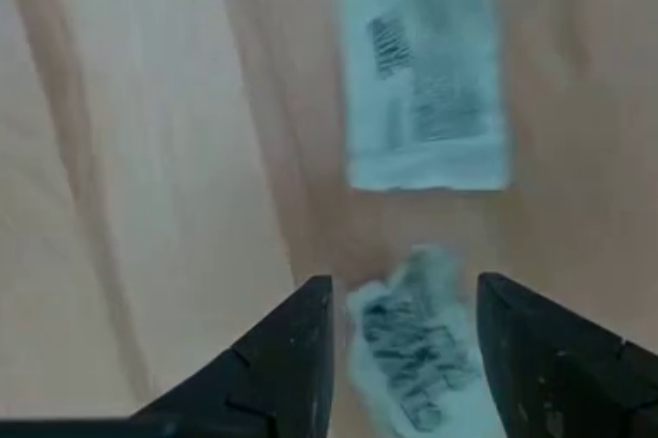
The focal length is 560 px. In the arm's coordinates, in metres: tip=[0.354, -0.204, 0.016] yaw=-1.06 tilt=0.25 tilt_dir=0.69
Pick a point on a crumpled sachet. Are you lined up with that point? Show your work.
Crumpled sachet: pixel (418, 370)
Spot straight below the gripper: (398, 269)
Error right in the picture ≈ 0.005 m
Error up in the picture ≈ -0.022 m
Picture right, in the arm's axes = (cos(yaw), sin(yaw)) = (cos(-1.06), sin(-1.06)) = (0.489, -0.872)
Picture up, in the arm's axes = (-sin(yaw), cos(yaw)) = (0.872, 0.489)
Move = error right × picture right + error up × picture up = 0.005 × (0.489, -0.872) + (-0.022) × (0.872, 0.489) = (-0.017, -0.015) m
Goal = tip + move = (0.354, -0.204) + (-0.017, -0.015) = (0.337, -0.219) m
Distance to move = √((-0.017)² + (-0.015)²) = 0.023 m
Lined up (within 0.02 m)? 0.023 ≥ 0.02, so no
